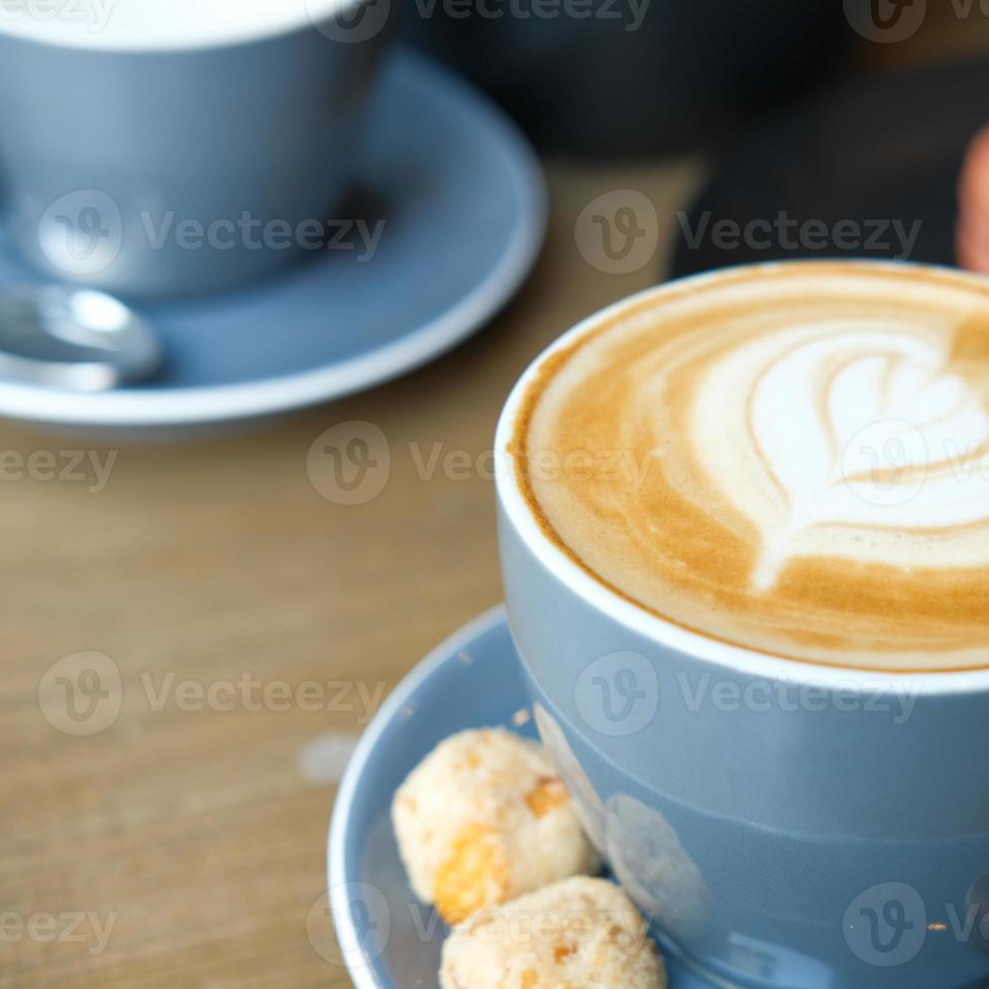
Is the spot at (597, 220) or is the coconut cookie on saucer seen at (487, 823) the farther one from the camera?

spot at (597, 220)

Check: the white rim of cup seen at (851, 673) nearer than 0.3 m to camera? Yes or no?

yes

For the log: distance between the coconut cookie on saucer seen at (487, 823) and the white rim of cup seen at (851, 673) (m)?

0.06

